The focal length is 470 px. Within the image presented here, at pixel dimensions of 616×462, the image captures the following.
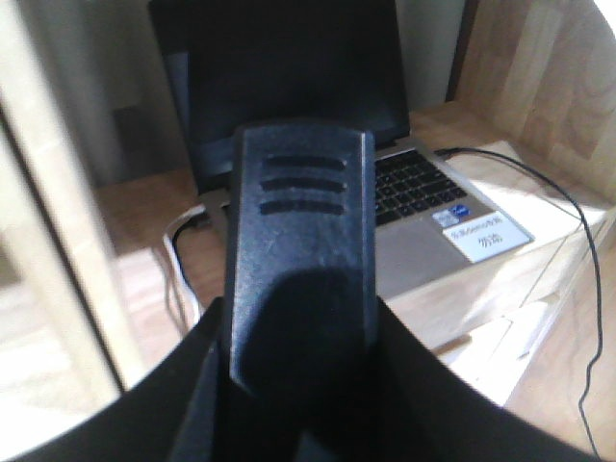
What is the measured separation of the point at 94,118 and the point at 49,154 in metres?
0.401

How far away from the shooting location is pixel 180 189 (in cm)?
58.3

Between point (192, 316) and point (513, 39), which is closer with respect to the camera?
point (192, 316)

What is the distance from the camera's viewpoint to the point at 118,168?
64.5 cm

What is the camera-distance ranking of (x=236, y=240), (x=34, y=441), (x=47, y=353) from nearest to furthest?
(x=236, y=240)
(x=34, y=441)
(x=47, y=353)

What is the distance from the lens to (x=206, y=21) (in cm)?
51.4

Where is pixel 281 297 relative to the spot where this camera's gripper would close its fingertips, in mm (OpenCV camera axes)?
(-3, -12, -25)

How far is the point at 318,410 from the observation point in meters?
0.093

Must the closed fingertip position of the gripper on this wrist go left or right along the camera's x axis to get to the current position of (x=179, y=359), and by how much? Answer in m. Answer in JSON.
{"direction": "left", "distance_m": 0.022}

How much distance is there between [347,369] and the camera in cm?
9.5

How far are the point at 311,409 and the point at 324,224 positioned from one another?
1.43 inches

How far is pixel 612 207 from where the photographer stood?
57.3cm

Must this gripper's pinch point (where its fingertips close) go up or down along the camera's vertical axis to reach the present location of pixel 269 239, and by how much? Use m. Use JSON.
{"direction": "up", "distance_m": 0.024}

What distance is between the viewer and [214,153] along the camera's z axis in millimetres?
549

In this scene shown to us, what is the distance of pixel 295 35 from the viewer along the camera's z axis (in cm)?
55.6

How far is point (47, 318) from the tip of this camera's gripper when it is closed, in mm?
221

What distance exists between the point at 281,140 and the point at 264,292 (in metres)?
0.032

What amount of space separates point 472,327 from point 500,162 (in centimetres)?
22.2

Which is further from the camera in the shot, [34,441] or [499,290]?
[499,290]

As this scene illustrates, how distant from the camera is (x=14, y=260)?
0.246m

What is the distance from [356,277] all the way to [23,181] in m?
0.201

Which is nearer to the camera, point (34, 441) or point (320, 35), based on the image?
point (34, 441)

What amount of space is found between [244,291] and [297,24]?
1.693 feet

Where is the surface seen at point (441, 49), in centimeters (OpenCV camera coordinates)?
(23.1, -25.5, 76.0)

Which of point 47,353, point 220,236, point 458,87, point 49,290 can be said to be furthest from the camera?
point 458,87

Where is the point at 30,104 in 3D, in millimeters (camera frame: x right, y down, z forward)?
(-119, -47, 214)

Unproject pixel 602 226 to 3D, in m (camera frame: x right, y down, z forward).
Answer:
(0.371, 0.021, 0.579)
